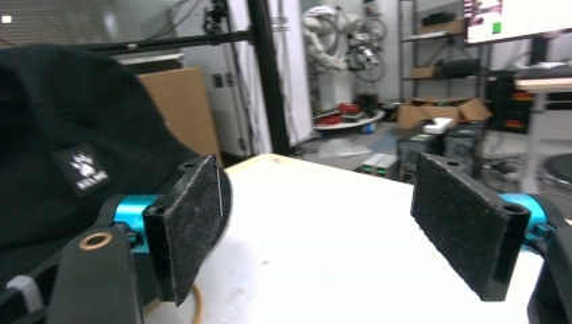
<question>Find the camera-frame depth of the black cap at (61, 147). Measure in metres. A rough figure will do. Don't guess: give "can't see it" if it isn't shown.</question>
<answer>0.2 m</answer>
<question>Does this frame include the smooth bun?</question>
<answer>no</answer>
